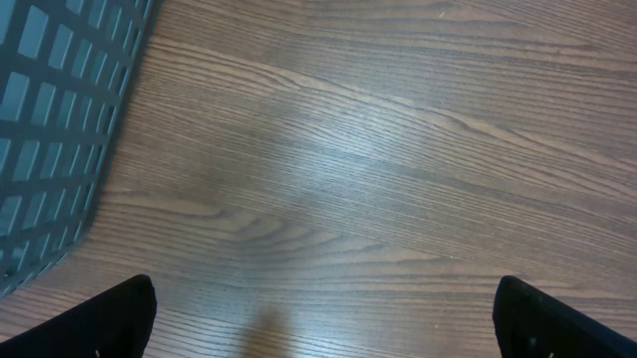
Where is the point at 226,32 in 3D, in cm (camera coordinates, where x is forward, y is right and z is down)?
(33.6, -9.7, -15.5)

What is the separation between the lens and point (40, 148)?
205mm

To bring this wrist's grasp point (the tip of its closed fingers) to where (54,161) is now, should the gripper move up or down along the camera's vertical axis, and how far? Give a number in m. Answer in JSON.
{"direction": "up", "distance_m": 0.047}

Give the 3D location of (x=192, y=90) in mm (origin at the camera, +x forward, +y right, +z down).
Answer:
(336, -132, -93)

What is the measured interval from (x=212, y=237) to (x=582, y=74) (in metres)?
0.463

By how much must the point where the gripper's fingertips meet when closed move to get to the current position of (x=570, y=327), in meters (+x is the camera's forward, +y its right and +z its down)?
(-0.029, 0.053, -0.003)

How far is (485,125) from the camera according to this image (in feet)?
1.202

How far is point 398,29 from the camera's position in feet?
1.157

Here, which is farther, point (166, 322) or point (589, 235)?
point (589, 235)

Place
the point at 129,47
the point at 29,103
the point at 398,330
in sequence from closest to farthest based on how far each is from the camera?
1. the point at 29,103
2. the point at 129,47
3. the point at 398,330

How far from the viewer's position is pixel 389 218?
1.184 feet

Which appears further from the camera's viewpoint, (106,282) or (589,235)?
(589,235)

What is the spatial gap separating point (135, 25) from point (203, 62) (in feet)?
0.232

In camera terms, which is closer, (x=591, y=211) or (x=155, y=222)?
(x=155, y=222)

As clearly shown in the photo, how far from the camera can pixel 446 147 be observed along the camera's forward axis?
1.192 ft

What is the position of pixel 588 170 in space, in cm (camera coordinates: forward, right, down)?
(38.1, 32.1, -1.2)

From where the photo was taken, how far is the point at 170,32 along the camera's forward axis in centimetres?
33.1

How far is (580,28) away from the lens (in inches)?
14.67

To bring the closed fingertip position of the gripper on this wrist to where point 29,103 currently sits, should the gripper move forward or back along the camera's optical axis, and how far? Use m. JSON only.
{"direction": "forward", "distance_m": 0.086}

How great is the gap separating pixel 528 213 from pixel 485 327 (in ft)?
0.472

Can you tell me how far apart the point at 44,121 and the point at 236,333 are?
267 mm

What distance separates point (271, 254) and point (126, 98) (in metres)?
0.216

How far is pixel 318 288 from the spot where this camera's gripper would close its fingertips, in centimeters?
27.6

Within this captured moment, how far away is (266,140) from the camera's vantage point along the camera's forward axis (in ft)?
1.131

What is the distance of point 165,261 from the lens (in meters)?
0.341

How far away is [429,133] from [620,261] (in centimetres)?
28.8

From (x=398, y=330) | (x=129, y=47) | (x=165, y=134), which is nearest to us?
(x=129, y=47)
